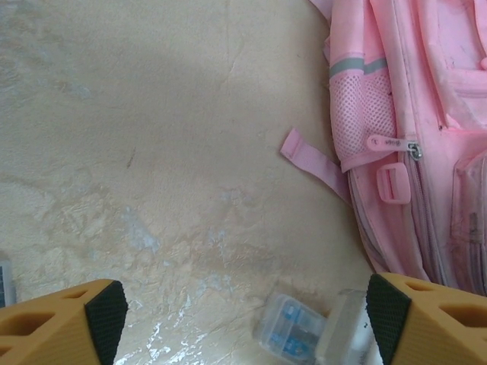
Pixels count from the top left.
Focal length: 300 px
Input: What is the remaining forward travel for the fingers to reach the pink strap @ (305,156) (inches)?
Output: About 7.1 inches
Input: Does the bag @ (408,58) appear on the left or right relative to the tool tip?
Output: Right
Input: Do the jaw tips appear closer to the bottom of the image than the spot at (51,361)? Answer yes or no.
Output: No
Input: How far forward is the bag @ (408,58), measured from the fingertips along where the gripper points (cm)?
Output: About 17.6 centimeters
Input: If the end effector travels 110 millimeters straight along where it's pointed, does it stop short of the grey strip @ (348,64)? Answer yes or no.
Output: Yes
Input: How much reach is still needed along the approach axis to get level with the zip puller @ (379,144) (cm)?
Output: About 16.0 centimeters
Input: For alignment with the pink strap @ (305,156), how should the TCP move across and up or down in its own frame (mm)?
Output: 56 millimeters to the right and 26 millimeters down
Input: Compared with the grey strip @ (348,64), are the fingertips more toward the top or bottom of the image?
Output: Bottom
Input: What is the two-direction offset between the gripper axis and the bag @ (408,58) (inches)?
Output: 5.0 inches to the right and 2.2 inches up
